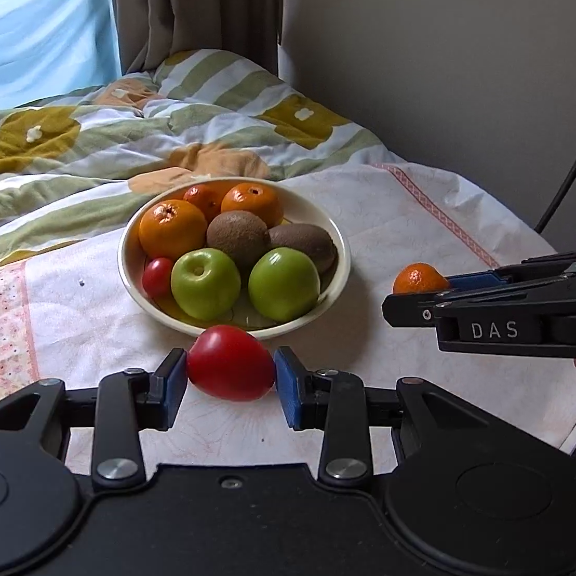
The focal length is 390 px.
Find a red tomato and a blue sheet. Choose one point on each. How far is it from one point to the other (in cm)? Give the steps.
Red tomato: pixel (227, 364), depth ≈ 13.8 cm
Blue sheet: pixel (17, 29), depth ≈ 107.3 cm
Difference in the image plane ≈ 122.3 cm
Depth difference = 107.3 − 13.8 = 93.5 cm
Straight-line distance = √(difference in the image plane² + depth difference²) = √(122.3² + 93.5²) = 153.9 cm
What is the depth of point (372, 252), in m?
0.38
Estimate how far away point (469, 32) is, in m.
0.67
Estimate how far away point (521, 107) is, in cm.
64.1
